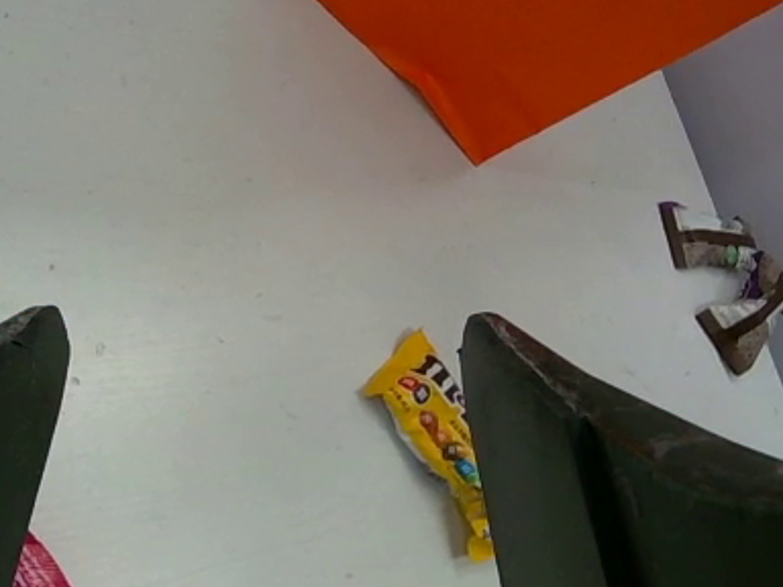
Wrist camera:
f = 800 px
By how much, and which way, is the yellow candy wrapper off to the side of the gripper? right by 7.6 cm
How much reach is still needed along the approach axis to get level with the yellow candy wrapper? 14.4 cm
